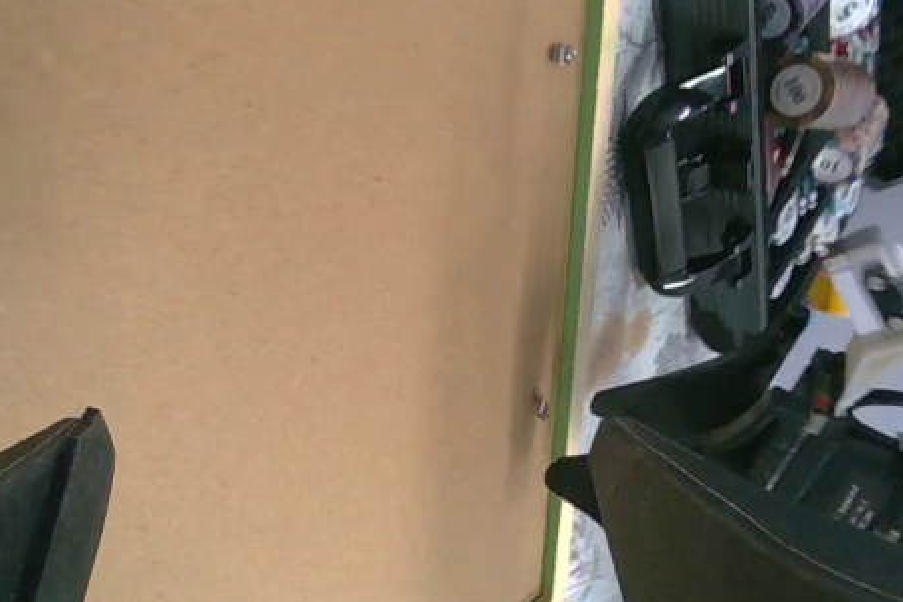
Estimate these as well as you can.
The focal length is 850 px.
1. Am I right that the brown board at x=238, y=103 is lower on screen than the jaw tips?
No
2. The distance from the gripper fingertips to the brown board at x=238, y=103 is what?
About 13.5 centimeters
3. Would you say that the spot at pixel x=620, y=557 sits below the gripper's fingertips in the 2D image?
Yes
